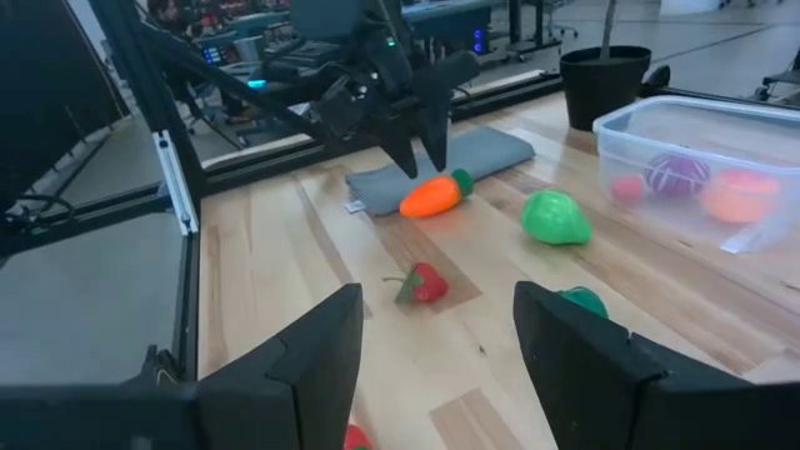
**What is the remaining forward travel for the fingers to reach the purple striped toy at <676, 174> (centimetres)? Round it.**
24 centimetres

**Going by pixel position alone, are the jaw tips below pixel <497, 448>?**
no

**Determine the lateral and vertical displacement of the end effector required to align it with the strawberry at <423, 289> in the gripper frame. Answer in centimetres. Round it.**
1 centimetre right and 11 centimetres down

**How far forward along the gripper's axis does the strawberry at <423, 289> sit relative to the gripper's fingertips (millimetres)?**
194 millimetres

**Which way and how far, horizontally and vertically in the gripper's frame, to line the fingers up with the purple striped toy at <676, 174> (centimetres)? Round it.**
22 centimetres right and 2 centimetres down

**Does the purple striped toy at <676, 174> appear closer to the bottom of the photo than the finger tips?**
no

